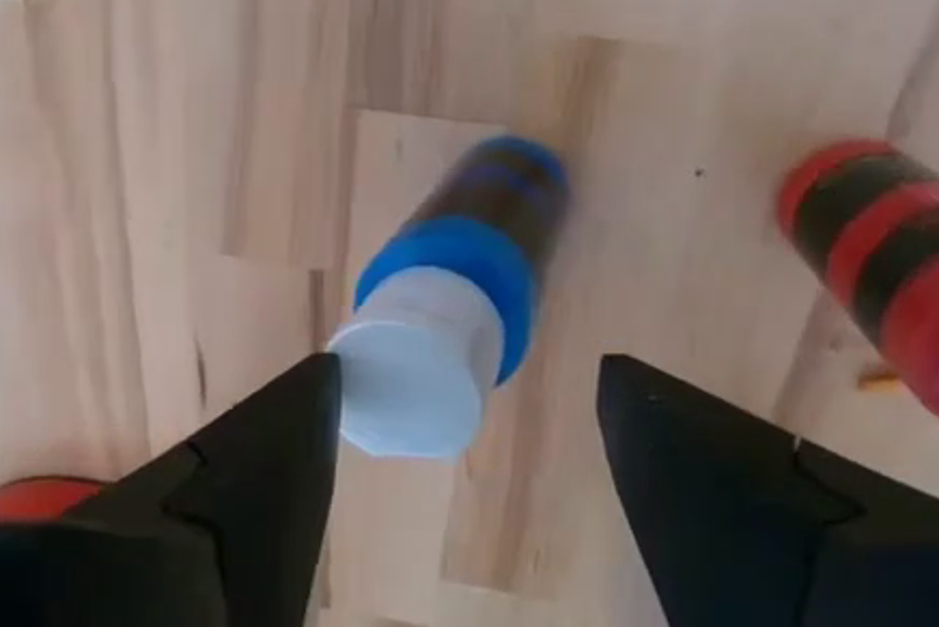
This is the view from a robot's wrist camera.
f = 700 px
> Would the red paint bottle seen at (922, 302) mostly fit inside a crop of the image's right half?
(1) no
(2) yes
(2)
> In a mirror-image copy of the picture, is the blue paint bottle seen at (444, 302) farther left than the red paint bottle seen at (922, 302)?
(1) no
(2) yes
(1)
